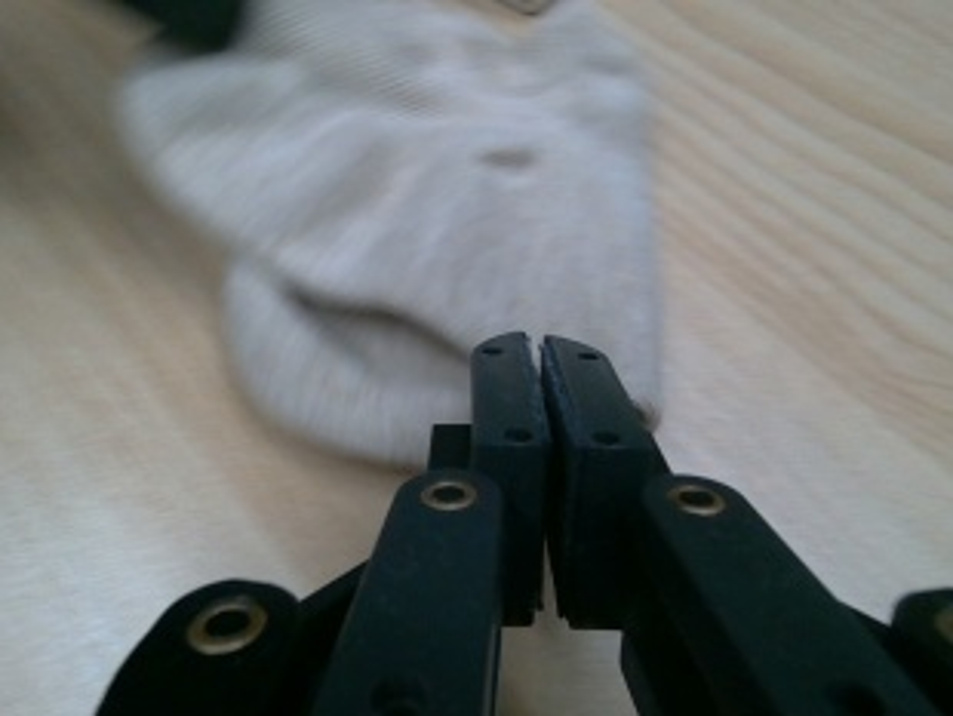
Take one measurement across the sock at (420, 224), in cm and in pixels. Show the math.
True size: about 8.1 cm
Edge pixels: (227, 240), (650, 207)
Size in pixels = sqrt((650 - 227)^2 + (240 - 207)^2) = 424 px
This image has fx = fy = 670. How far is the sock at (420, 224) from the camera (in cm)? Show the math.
Distance = focal length * true size / size in pixels = 670 * 8.1 / 424 = 12.8 cm
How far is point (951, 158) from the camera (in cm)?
15.0
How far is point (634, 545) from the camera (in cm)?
7.2
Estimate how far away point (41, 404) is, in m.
0.115
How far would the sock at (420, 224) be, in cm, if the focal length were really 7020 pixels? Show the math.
Distance = focal length * true size / size in pixels = 7020 * 8.1 / 424 = 134.1 cm
